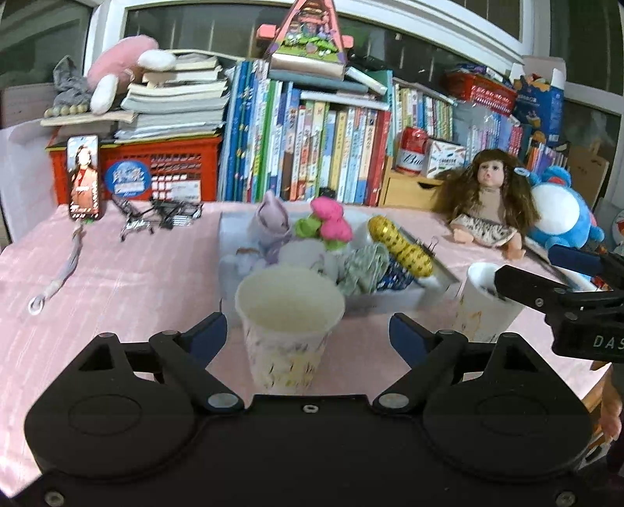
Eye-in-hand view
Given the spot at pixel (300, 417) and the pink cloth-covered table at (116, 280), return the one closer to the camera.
spot at pixel (300, 417)

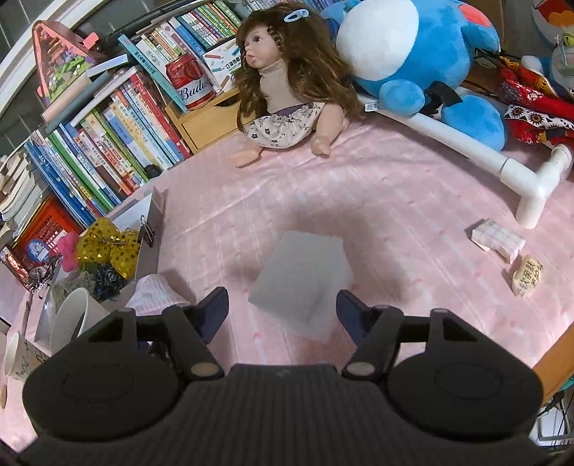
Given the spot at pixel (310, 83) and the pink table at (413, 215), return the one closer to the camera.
pink table at (413, 215)

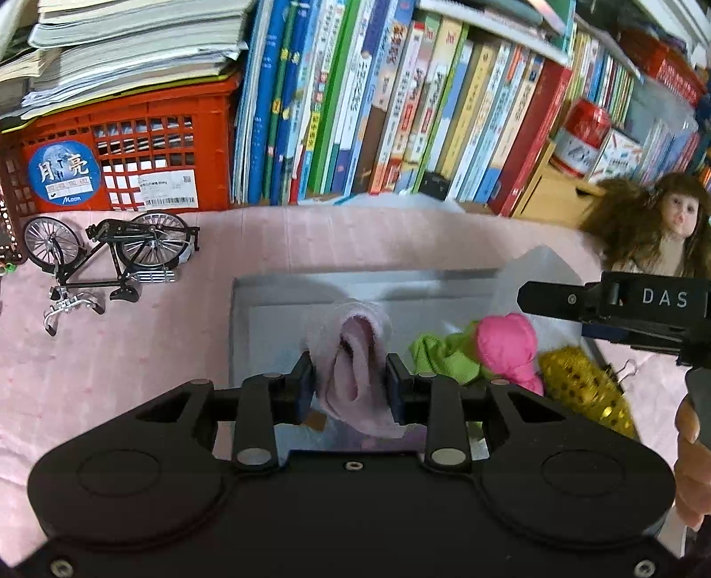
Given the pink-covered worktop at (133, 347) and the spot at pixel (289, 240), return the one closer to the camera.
pink-covered worktop at (133, 347)

